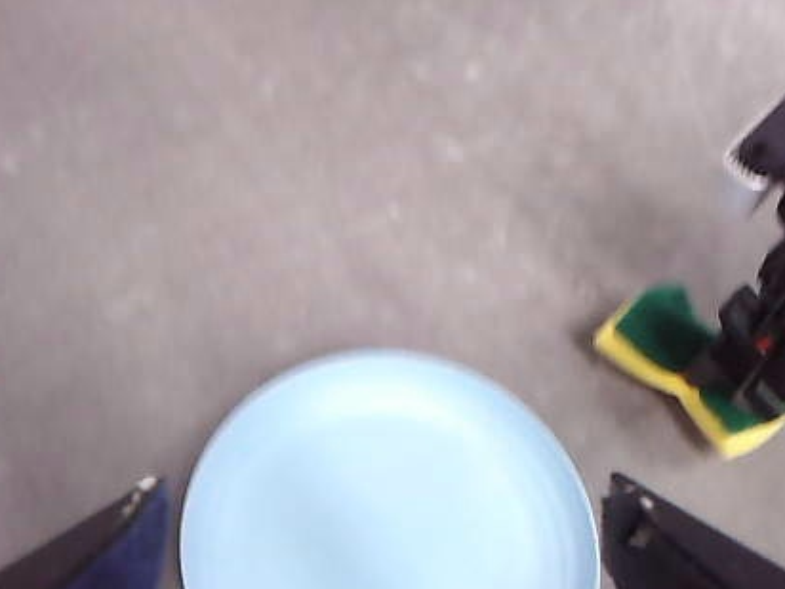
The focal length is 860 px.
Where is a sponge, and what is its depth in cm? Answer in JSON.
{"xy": [673, 349], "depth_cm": 49.6}
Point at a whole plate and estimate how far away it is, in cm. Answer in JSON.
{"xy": [391, 555], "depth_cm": 43.4}
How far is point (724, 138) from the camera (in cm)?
65.9
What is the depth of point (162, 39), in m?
0.646
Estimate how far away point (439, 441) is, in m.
0.472
